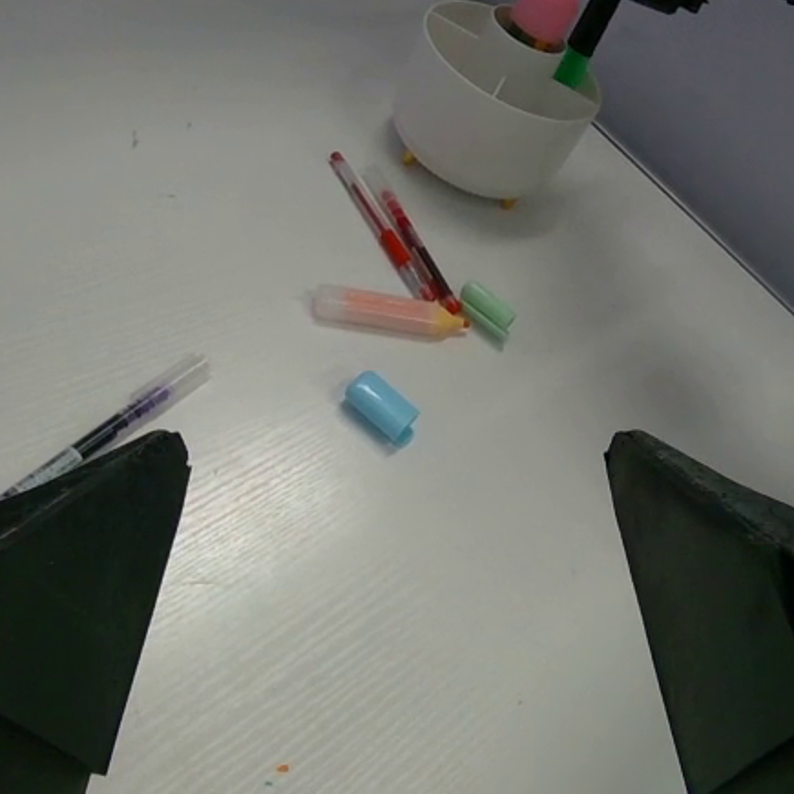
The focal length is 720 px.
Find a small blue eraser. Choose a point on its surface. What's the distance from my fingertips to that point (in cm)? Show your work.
Where the fingertips would meet: at (395, 444), depth ≈ 14.9 cm
Small blue eraser: at (371, 397), depth ≈ 39.8 cm
Forward = object depth - fingertip depth = 39.8 - 14.9 = 24.9 cm
Right of the fingertips ≈ -2.3 cm
Down from the fingertips ≈ 0.1 cm
Total distance = √(forward² + right² + down²) = √(24.9² + (-2.3)² + 0.1²) = 25.0 cm
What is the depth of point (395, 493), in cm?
38.4
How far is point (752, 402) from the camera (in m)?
0.55
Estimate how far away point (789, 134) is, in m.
0.67
